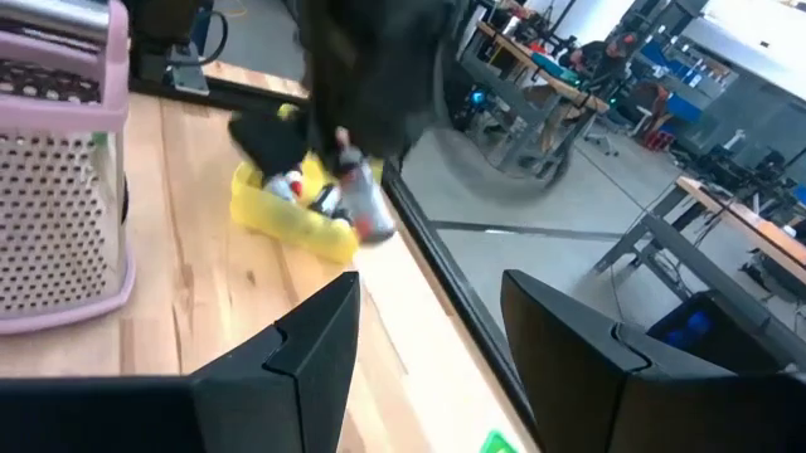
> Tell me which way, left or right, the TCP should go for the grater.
left
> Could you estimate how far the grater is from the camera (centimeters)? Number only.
31.0
